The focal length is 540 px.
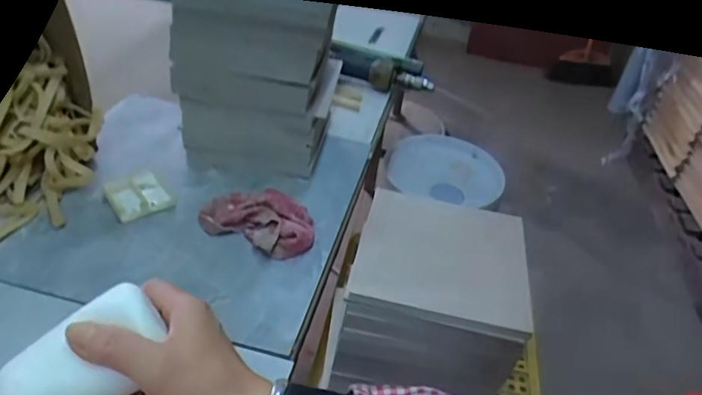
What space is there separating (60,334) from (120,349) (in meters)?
0.042

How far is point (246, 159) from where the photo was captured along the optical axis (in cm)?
72.5

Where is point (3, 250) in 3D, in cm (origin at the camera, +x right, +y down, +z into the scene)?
(-37.1, 5.7, 57.6)

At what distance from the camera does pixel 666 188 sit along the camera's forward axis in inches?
74.92

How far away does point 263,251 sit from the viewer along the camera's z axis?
1.971ft

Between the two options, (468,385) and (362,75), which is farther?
(362,75)

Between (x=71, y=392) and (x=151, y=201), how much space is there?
366 mm

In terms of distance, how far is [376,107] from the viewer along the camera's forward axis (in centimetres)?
93.4

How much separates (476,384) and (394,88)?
0.612m

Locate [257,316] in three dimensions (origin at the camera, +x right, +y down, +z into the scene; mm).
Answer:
(-93, 118, 535)

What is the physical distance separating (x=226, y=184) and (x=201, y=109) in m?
0.112

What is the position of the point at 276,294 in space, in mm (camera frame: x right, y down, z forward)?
(-78, 101, 562)

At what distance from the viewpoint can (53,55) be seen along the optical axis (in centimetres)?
66.4

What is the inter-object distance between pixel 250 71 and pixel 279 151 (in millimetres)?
117

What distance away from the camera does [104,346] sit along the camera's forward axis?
314 millimetres

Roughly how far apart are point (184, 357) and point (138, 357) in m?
0.026

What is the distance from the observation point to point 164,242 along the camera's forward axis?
610mm

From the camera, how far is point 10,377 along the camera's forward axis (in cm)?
31.7

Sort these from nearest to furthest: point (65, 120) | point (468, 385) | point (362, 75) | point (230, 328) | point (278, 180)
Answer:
point (230, 328), point (468, 385), point (65, 120), point (278, 180), point (362, 75)

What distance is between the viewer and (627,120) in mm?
2095

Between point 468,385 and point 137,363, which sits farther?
point 468,385

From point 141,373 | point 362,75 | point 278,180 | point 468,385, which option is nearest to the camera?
point 141,373

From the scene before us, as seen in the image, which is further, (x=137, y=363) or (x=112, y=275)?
(x=112, y=275)
